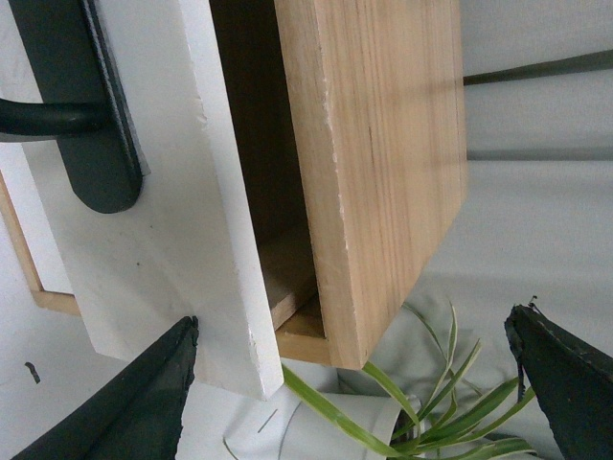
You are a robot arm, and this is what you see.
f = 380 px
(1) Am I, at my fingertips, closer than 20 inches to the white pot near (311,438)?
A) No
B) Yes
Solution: B)
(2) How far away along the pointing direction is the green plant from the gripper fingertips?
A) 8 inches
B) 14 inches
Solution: A)
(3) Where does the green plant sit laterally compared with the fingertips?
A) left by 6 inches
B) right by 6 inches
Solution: B)
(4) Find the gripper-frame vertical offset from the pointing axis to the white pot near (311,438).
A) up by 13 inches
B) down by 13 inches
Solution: B)
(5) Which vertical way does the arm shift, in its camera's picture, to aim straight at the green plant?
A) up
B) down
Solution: B)
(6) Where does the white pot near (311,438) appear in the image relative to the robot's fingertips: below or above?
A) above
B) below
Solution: B)
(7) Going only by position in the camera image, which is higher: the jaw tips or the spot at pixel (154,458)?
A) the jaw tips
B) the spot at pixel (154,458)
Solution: A)
